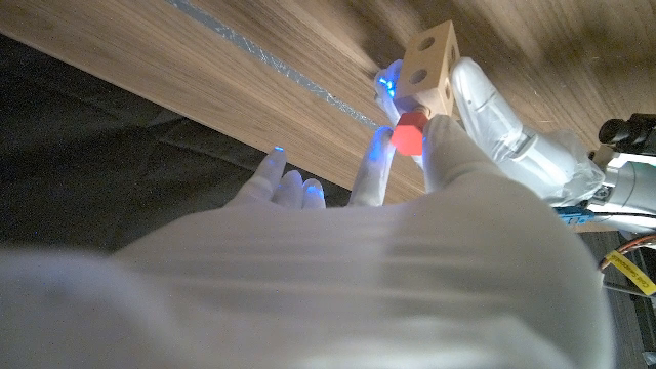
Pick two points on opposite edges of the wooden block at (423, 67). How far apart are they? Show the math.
Physical span ≈ 3.5 cm
Edge pixels: (402, 65), (450, 70)
Span in pixels = √((450 − 402)² + (70 − 65)²) = 48 px
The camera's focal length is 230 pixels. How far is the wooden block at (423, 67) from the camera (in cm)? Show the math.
Distance from the camera = focal length × physical span ÷ span in pixels = 230 × 3.5 ÷ 48 = 16.8 cm
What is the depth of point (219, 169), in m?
0.49
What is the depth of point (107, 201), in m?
0.39
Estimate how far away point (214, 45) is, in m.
0.30
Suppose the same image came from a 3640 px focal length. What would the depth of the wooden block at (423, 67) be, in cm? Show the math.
Distance from the camera = focal length × physical span ÷ span in pixels = 3640 × 3.5 ÷ 48 = 265.4 cm
